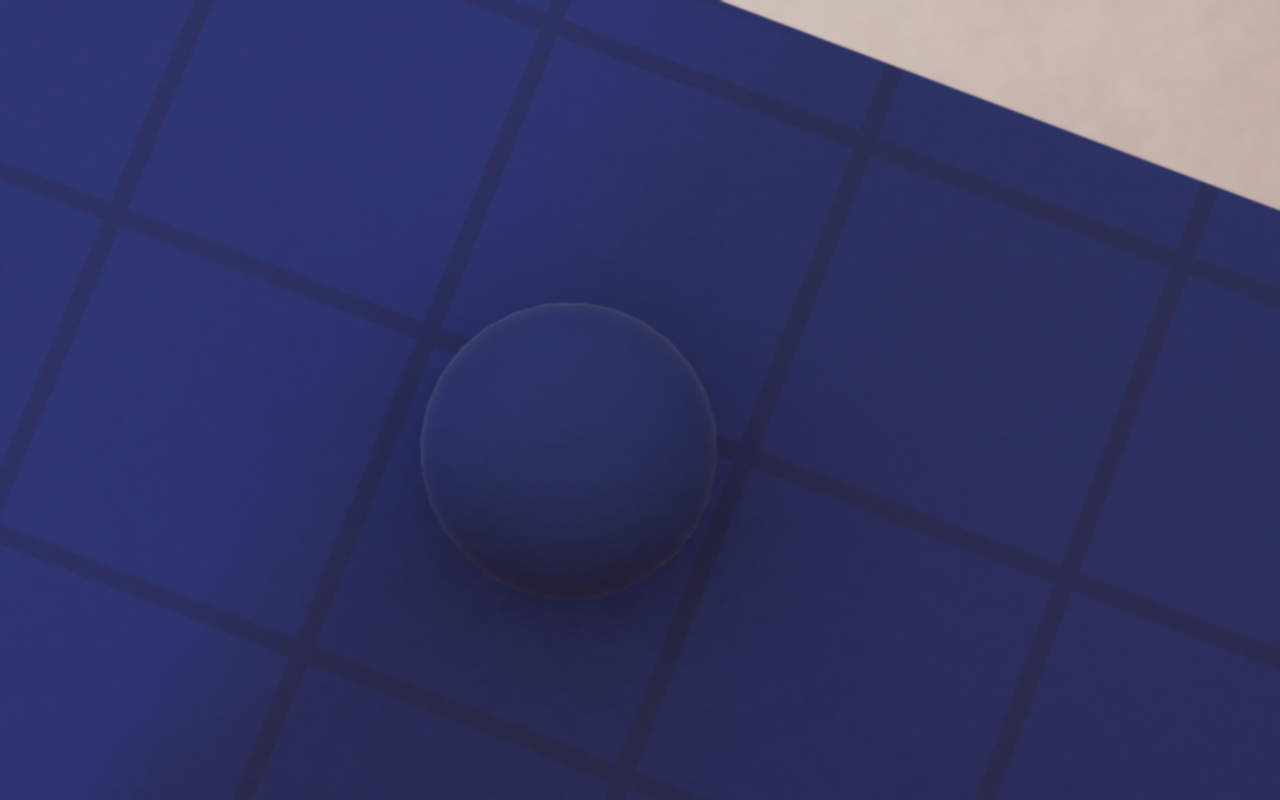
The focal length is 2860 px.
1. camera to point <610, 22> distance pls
41.1 centimeters.
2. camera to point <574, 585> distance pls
37.4 centimeters.
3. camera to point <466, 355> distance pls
37.6 centimeters.
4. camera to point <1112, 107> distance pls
103.7 centimeters.
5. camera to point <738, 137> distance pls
40.9 centimeters.
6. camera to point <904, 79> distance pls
41.0 centimeters.
